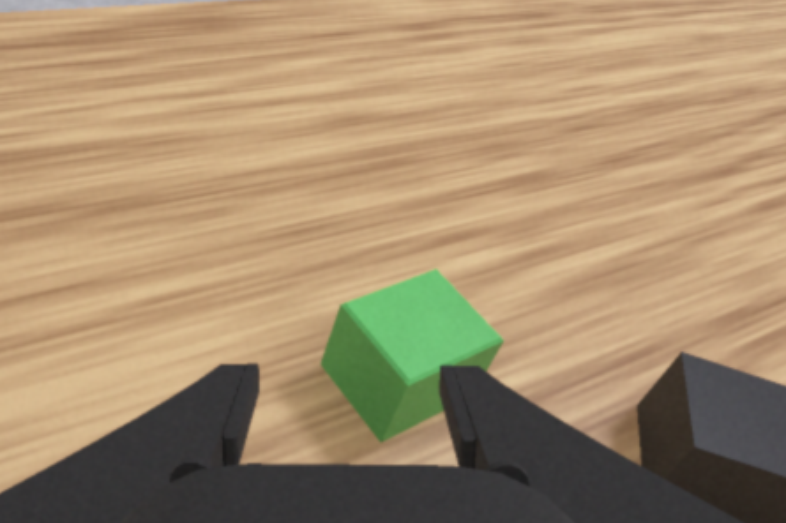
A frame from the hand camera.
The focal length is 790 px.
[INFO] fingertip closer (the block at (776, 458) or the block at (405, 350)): the block at (405, 350)
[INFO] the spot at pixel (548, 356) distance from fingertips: 92 mm
